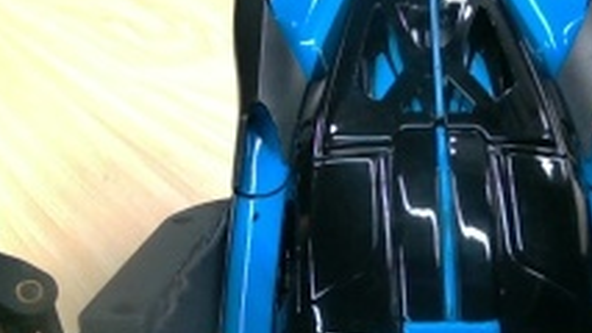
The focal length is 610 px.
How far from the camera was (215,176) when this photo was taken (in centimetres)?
26.0

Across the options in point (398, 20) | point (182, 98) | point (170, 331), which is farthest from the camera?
point (182, 98)

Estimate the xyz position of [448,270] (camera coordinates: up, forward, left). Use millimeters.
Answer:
(-14, 77, -20)

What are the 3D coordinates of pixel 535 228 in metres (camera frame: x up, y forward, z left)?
(-0.008, 0.077, -0.032)

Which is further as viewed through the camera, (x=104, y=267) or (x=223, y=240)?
(x=104, y=267)

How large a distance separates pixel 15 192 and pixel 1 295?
0.624 ft

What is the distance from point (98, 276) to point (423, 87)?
0.636ft

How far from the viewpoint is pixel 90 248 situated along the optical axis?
25.7 cm

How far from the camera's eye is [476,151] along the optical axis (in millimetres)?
81

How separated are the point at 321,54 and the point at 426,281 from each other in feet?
0.122

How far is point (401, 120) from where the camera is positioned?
0.278 feet

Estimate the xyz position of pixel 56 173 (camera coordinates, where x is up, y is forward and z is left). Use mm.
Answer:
(-4, 295, 108)

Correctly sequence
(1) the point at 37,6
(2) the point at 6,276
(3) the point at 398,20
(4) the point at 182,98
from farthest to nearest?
(1) the point at 37,6, (4) the point at 182,98, (2) the point at 6,276, (3) the point at 398,20

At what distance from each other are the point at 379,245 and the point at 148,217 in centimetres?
19.1

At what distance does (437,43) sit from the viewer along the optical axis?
8.7cm

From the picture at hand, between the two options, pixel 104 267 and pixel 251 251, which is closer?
pixel 251 251

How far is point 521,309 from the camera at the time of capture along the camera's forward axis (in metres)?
0.075

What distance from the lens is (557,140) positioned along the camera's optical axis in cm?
8.0

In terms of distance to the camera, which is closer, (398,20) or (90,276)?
(398,20)

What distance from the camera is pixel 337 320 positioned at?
7.9 centimetres

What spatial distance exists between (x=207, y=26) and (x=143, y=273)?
27.5 cm

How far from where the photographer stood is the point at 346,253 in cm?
8.1

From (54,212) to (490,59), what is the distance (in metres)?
0.237
